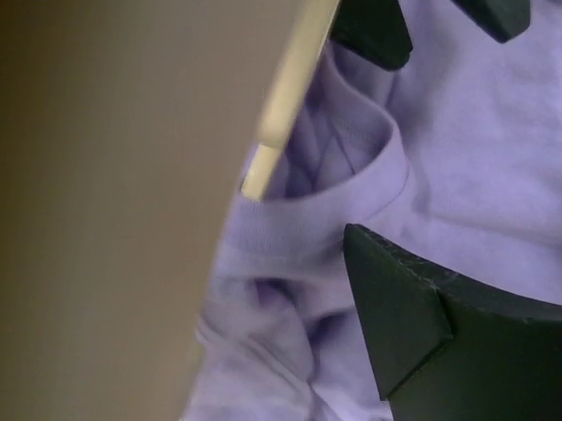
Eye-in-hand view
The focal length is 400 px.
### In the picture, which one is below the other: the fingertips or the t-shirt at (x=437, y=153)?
the fingertips

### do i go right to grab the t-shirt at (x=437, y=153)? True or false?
true

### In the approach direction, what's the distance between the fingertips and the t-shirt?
3.7 cm

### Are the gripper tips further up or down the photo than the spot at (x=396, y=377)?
up

